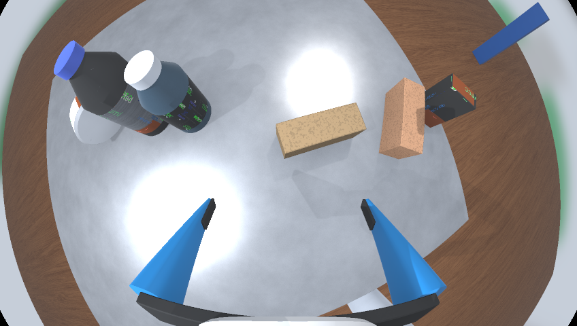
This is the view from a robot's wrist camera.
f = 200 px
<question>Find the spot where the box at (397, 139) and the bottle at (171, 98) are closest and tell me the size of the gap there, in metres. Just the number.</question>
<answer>0.209</answer>
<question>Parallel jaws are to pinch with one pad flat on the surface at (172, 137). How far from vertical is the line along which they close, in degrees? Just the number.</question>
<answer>0</answer>
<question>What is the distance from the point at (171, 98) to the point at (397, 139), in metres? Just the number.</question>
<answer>0.219</answer>
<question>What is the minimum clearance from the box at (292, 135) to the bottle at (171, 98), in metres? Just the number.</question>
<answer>0.083</answer>
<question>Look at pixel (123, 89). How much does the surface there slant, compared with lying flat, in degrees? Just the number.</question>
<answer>90</answer>
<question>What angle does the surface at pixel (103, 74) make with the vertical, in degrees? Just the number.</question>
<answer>29</answer>
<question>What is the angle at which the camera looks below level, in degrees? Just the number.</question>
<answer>84</answer>
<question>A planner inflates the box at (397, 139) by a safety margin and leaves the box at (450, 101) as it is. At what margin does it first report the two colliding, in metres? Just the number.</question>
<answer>0.008</answer>
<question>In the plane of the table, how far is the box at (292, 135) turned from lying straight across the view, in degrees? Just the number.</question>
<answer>18</answer>
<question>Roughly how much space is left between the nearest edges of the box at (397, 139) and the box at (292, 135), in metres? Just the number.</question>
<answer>0.037</answer>
